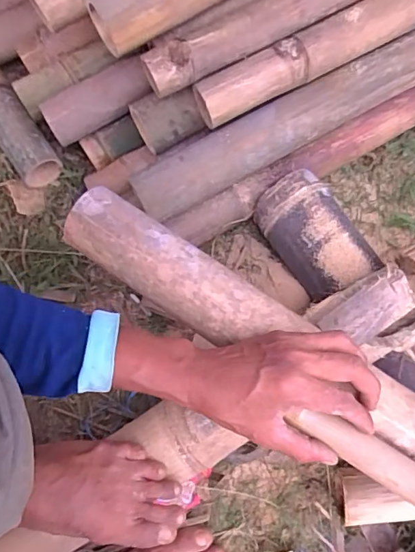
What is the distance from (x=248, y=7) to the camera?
588mm

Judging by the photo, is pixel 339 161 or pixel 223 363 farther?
pixel 339 161

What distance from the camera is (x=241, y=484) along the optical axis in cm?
58.3

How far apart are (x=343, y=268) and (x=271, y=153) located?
7.07 inches

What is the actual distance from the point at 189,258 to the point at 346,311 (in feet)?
0.564

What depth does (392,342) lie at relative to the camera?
0.502 meters

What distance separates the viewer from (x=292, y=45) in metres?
0.594

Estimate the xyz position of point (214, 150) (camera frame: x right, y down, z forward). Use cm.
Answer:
(1.4, -15.1, 61.0)

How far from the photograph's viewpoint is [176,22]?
576 millimetres

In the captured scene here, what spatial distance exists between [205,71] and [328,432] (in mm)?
443

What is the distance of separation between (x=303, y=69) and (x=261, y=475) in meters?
0.517

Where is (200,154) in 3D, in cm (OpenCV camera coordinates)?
(-0.4, -14.7, 61.1)

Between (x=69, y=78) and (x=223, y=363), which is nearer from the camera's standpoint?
(x=223, y=363)

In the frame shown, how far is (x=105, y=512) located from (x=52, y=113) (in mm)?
493

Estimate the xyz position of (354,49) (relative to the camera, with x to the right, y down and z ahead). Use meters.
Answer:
(0.190, -0.281, 0.611)

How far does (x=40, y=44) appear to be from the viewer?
724 millimetres

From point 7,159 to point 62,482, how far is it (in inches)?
19.31

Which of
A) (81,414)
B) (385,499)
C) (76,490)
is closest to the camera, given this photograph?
(76,490)

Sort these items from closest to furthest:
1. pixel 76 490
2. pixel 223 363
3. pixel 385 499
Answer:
pixel 223 363 → pixel 76 490 → pixel 385 499

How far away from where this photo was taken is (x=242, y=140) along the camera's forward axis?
24.19 inches

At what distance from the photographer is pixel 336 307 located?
1.618 feet

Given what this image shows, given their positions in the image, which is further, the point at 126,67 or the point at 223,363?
the point at 126,67

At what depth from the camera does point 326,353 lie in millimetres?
373
